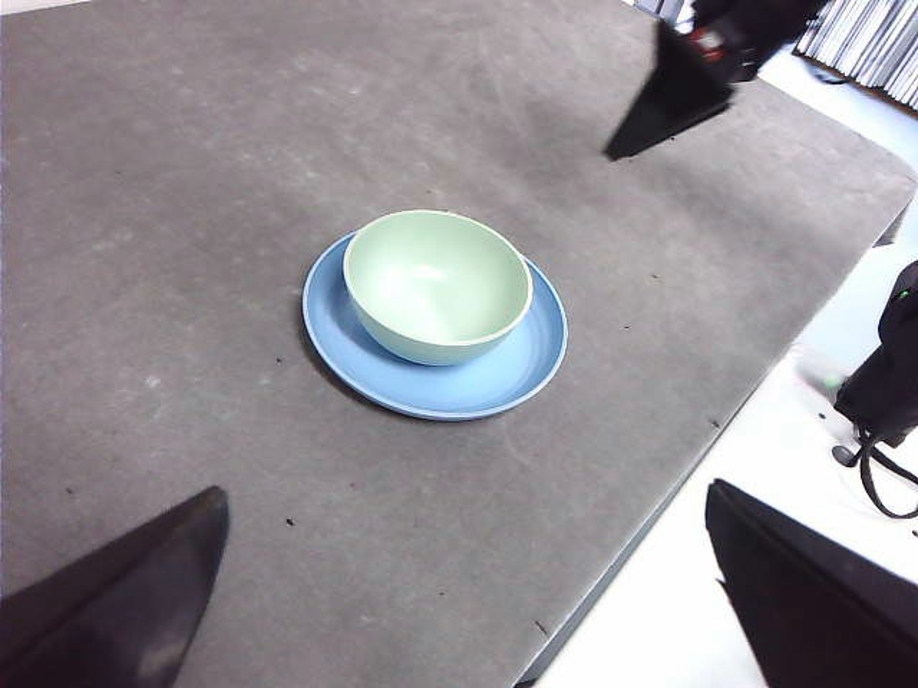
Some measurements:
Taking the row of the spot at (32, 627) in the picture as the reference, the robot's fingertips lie above it.
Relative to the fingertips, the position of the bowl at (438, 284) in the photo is higher.
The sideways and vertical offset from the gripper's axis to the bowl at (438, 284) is 0.026 meters left and 0.066 meters down.
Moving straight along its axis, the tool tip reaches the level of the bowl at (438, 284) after 0.400 meters.
